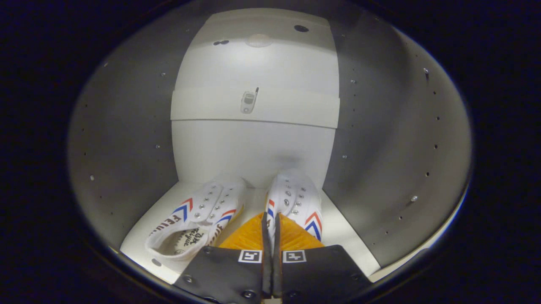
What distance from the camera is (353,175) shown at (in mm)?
197

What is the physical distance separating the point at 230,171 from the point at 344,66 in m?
0.349

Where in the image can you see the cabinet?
(127,139)

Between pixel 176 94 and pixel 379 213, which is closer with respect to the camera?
pixel 379 213

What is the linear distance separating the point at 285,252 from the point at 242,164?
0.726 ft

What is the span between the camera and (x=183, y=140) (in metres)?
0.241

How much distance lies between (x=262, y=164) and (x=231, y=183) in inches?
2.89

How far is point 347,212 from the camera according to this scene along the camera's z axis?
7.77 inches

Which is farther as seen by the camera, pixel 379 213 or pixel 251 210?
pixel 251 210

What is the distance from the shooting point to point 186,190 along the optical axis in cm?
24.3

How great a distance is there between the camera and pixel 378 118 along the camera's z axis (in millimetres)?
141

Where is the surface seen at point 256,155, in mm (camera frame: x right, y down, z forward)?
(-33, -5, 265)

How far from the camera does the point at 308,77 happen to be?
223 mm

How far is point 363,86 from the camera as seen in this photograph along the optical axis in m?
0.160

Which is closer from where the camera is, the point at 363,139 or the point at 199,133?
the point at 363,139

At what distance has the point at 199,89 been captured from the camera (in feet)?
0.687

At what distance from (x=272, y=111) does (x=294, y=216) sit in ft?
0.652

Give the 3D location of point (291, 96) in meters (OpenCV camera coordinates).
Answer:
(0.033, -0.131, 0.232)
